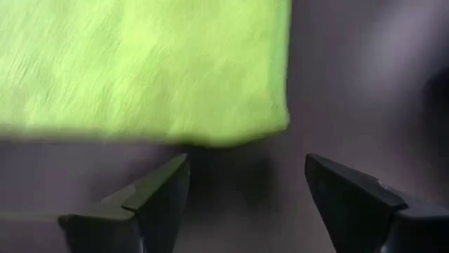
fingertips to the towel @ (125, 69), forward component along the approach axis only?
2.4 cm.
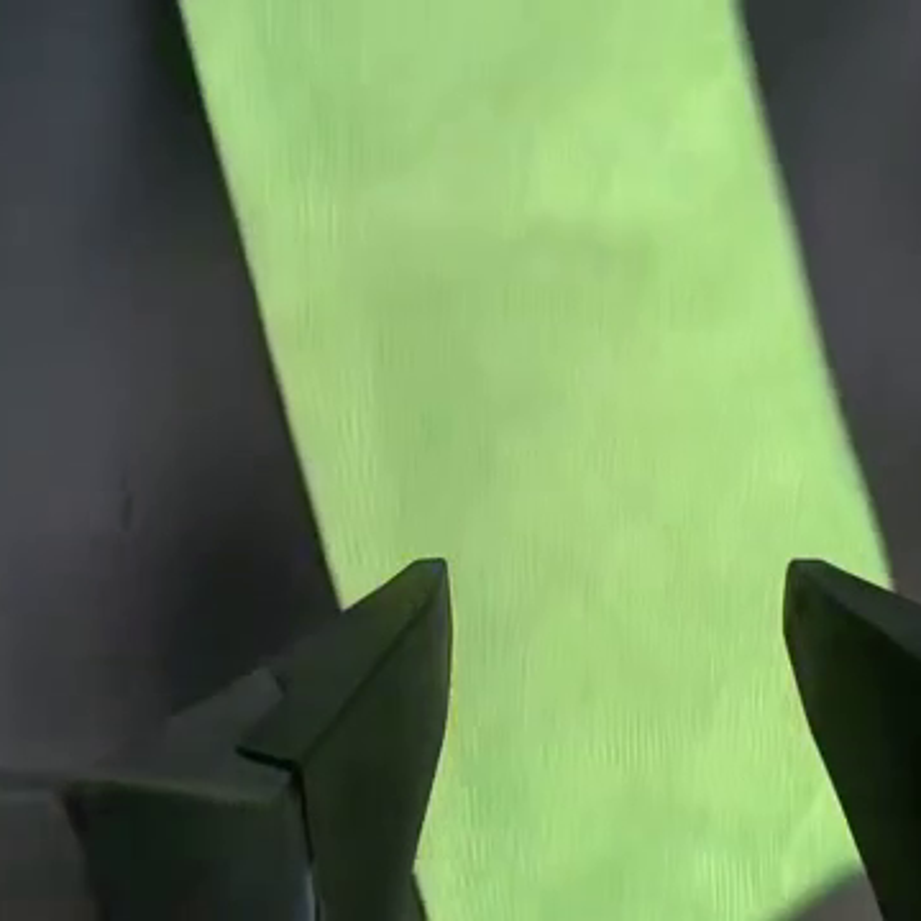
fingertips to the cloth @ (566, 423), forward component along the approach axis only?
11.0 cm.
